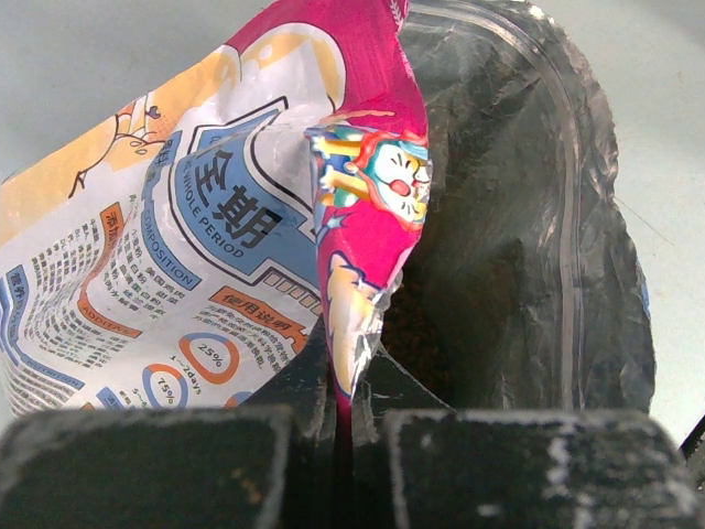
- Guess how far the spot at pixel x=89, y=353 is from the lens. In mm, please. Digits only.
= 204
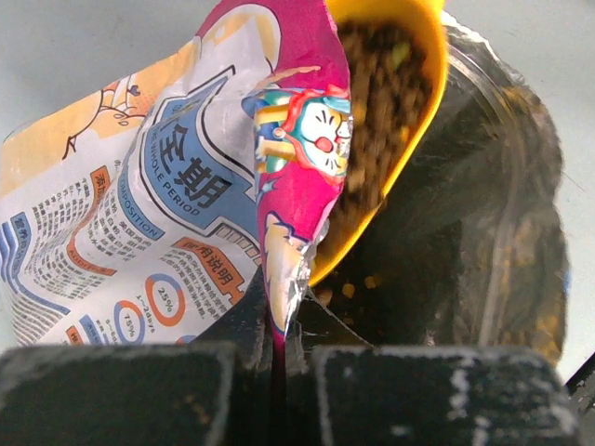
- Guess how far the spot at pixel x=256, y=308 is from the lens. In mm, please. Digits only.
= 98
